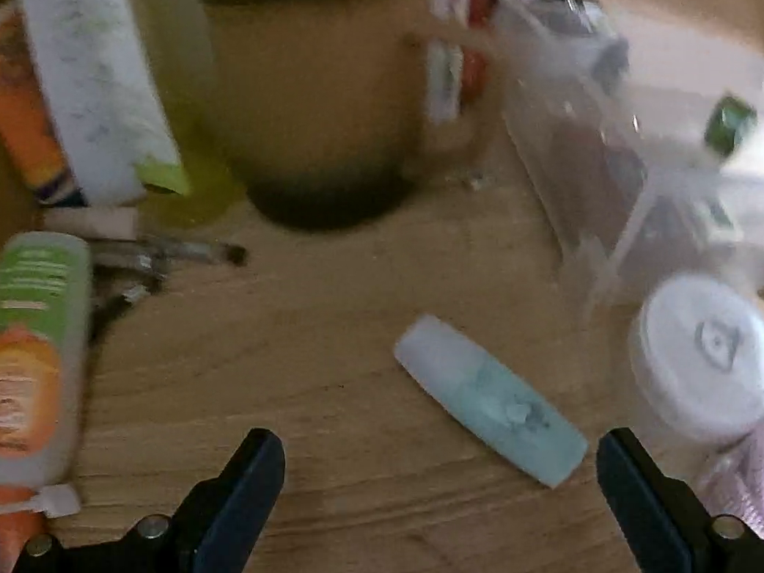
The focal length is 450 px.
1. Which way, left or right in the camera's view, would the pale teal tube move if kicked on the side turned away from the white round jar?
(A) left (B) right
(B)
2. If the brown mug were packed so it is in the same image column as the pale teal tube, would that mean pushing it left?
(A) yes (B) no
(B)
3. If you read the photo like a line of English text, does the white round jar come before or after the middle?
(A) after (B) before
(A)
4. If a banner gradually covered the image from the bottom up, which of the brown mug or the pale teal tube would be hidden first?
(A) the pale teal tube (B) the brown mug
(A)
